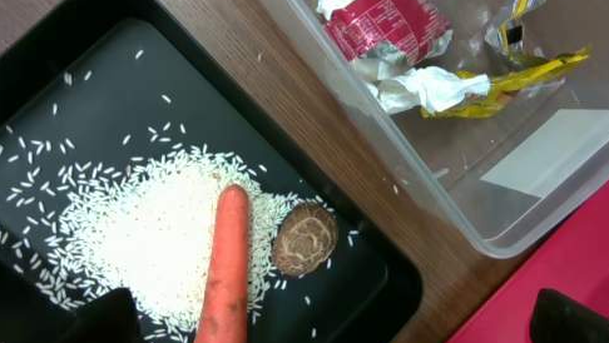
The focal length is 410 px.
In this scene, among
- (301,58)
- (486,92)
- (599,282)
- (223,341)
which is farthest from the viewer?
(599,282)

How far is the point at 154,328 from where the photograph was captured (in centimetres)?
27.1

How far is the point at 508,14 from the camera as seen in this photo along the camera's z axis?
26.7 centimetres

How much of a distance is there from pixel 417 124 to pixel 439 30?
7.7cm

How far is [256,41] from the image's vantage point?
27.2cm

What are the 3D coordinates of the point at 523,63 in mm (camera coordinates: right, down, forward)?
(155, -77, 275)

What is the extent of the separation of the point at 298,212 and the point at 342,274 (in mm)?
63

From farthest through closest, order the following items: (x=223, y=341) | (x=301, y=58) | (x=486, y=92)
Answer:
(x=301, y=58), (x=223, y=341), (x=486, y=92)

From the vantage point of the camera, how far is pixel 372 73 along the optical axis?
9.09 inches

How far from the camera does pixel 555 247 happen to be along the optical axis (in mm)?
314

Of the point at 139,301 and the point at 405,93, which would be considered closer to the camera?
the point at 405,93

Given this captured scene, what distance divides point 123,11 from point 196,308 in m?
0.19

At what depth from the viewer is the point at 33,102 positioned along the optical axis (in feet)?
0.84

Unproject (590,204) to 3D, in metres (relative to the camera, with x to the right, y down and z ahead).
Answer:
(0.236, 0.028, 0.316)

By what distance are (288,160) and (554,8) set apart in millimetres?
225

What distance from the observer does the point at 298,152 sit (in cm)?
26.1

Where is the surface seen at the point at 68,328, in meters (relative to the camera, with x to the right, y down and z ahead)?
(-0.042, 0.028, 0.077)

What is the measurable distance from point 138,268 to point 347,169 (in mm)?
151

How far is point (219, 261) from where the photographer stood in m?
0.25

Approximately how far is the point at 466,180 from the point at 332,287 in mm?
127

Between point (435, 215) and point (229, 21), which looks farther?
point (435, 215)

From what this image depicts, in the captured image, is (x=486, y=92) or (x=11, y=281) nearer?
(x=486, y=92)

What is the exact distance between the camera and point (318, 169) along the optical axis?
263 millimetres
